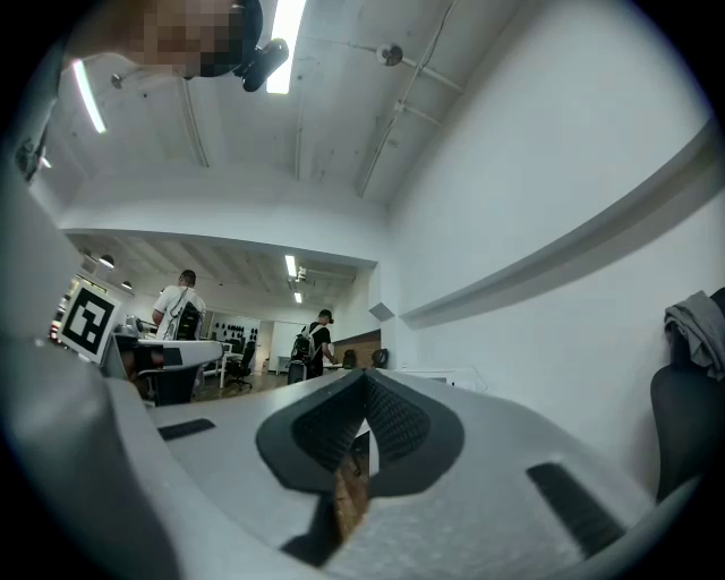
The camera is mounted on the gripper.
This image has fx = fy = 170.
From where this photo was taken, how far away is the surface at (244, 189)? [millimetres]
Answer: Close to 1771 mm.
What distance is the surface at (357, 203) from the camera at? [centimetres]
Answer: Approximately 218.9 cm.
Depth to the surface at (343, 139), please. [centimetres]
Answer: Maybe 163.2 cm.
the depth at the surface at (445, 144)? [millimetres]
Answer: It's 1150 mm away.
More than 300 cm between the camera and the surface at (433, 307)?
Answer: no
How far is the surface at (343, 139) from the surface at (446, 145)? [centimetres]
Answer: Straight line: 117.8 cm.
